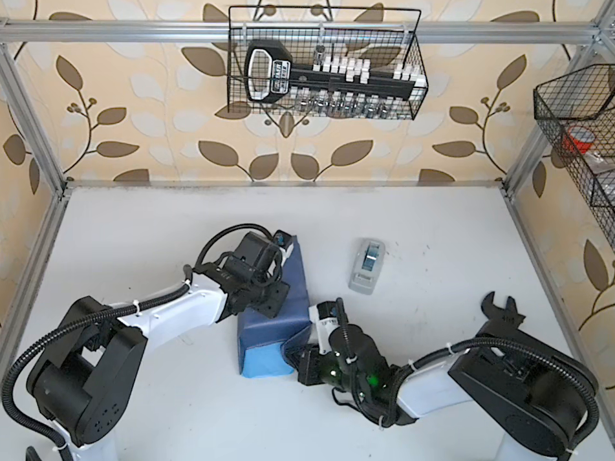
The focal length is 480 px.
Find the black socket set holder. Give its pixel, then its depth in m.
(332, 83), 0.846 m
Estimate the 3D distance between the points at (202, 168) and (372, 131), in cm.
43.1
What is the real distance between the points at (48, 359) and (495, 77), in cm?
102.0
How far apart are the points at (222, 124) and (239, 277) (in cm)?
51.2
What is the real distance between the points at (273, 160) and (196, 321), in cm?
67.1
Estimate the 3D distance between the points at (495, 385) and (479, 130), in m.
0.811
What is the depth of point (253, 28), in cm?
91.2
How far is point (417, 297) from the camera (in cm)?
101.5
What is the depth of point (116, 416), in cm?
51.0
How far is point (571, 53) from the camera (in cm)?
98.0
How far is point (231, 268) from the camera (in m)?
0.736
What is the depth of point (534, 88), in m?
0.864
